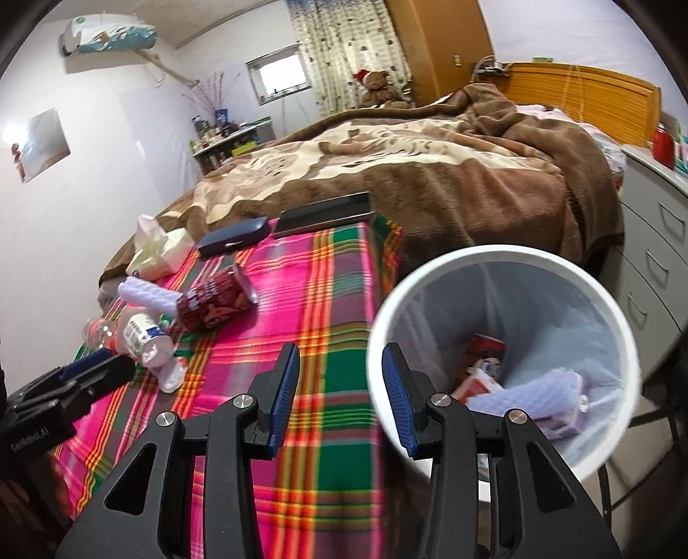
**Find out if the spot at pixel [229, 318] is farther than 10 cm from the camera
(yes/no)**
Yes.

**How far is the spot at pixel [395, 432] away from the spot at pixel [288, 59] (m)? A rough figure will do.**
About 2.91 m, straight-line.

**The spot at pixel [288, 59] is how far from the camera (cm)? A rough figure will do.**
Estimated at 186 cm.

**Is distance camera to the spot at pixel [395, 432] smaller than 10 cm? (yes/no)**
No.

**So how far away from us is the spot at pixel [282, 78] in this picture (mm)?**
Around 1997 mm.

